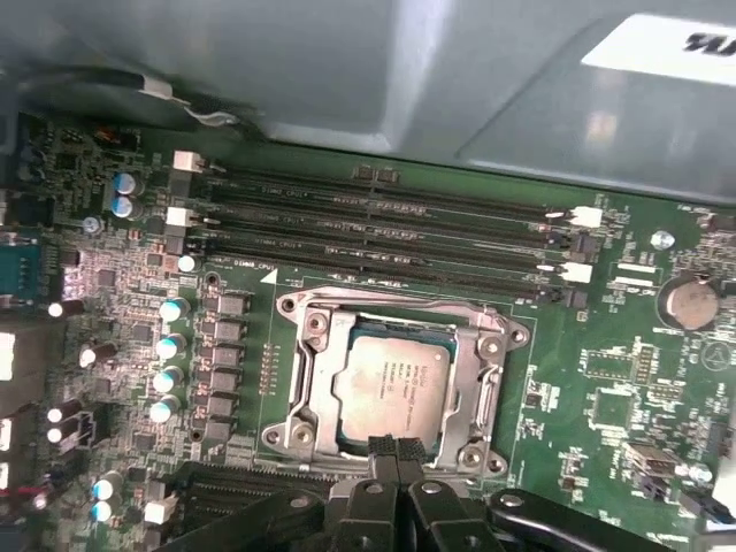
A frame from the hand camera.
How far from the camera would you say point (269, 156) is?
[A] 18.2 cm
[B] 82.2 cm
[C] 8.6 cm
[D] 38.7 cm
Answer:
A
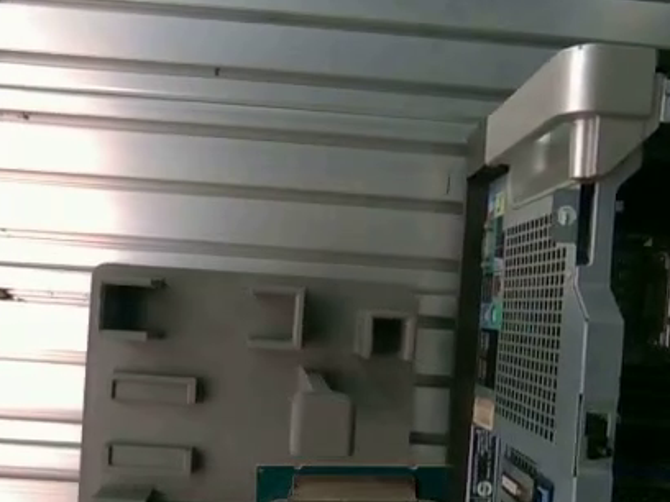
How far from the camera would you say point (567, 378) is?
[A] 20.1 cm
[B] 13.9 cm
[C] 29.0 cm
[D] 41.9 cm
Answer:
C
